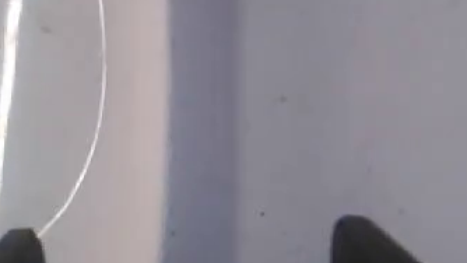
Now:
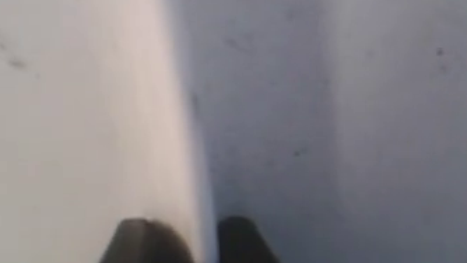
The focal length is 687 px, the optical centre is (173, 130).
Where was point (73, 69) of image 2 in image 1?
[41, 18]
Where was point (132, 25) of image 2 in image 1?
out of view
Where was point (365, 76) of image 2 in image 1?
[209, 37]
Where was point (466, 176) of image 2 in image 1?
[256, 95]
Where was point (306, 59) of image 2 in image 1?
[179, 25]
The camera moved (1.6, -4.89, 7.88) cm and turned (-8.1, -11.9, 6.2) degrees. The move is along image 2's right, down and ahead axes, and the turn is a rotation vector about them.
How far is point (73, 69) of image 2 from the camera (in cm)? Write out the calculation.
Same point in image 1: (41, 18)
Lens distortion: small
Corrected for the turn = (41, 18) rotated by (8.1, 11.9, -6.2) degrees = (167, -74)
Shift in y = -74 - 69 = -143 px
Pixels from centre = -74 - 130 = -204 px
Depth = (focal length × move down - pixels from centre × move ahead) / shift = (687 × (-4.89) - (-204) × 7.88) / (-143) = (-3359.43 - (-1607.52)) / (-143) = -1751.91 / (-143) = 12.3 cm
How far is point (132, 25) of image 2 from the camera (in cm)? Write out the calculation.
Same point in image 1: out of view, so can't triangulate
Depth by eye ≈ 11.5 cm
